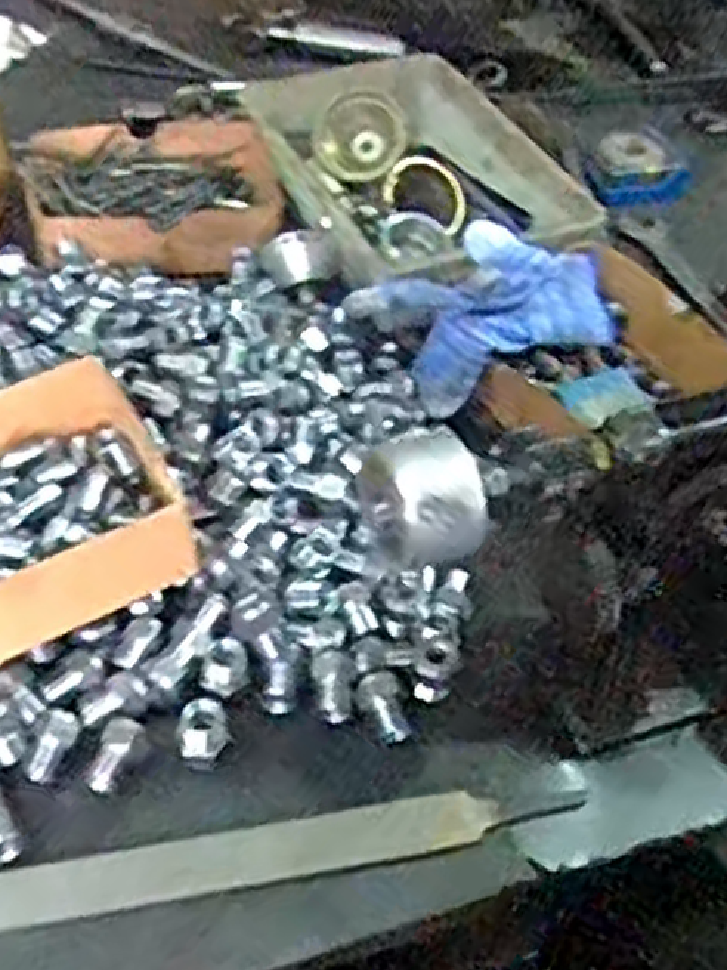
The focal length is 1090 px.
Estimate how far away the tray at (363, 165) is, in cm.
77.2
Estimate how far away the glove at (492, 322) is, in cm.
65.9
